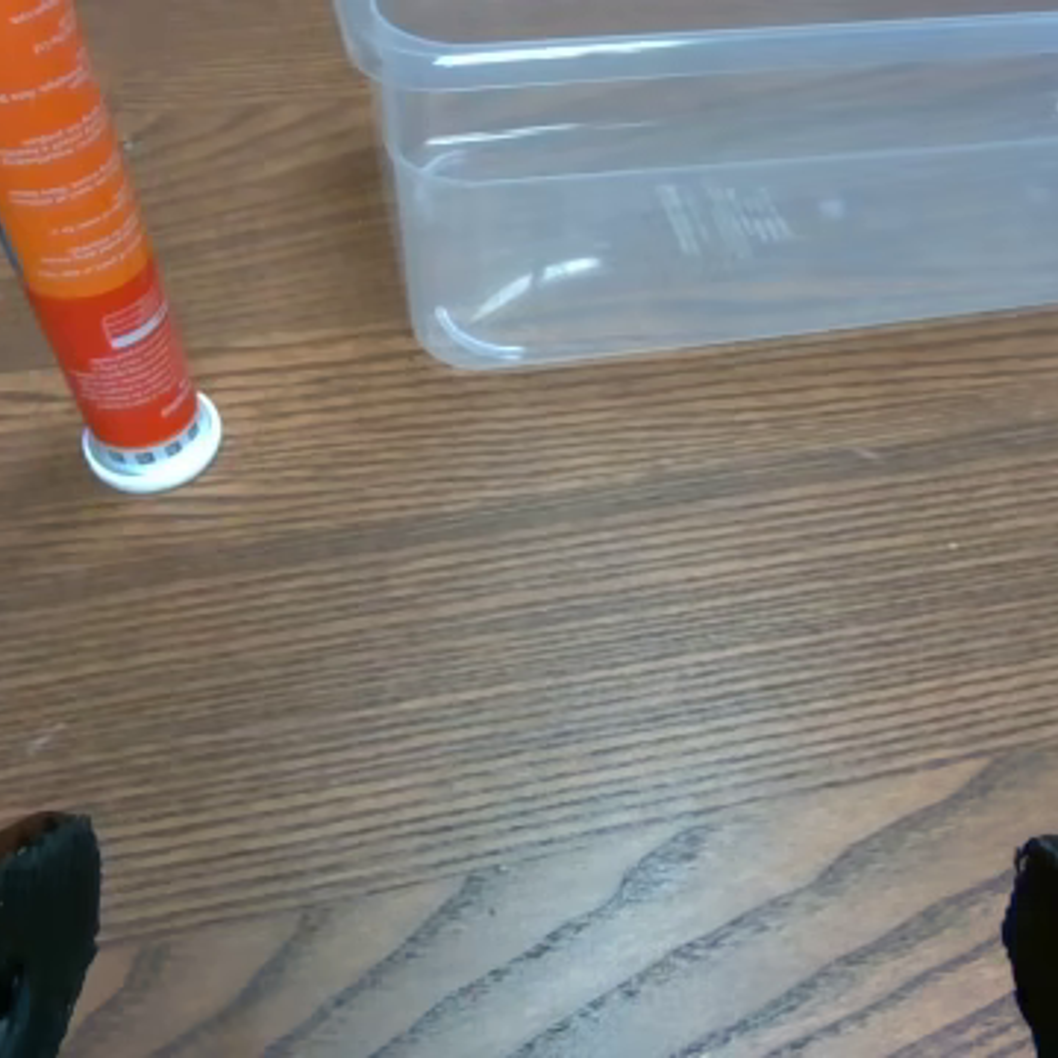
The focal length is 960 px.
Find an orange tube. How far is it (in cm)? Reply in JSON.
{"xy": [1, 48], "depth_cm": 15.5}
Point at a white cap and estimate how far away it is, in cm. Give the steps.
Position in the image: (157, 468)
Opposite edges: (95, 470), (222, 430)
Span in pixels = sqrt((222 - 95)**2 + (470 - 430)**2) = 133 px
Physical span ~ 3.2 cm
Depth = focal length * physical span / span in pixels = 960 * 3.2 / 133 = 23.1 cm
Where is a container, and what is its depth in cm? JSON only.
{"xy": [700, 171], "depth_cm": 22.3}
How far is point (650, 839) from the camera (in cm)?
19.8
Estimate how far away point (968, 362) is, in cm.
28.5
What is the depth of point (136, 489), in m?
0.241
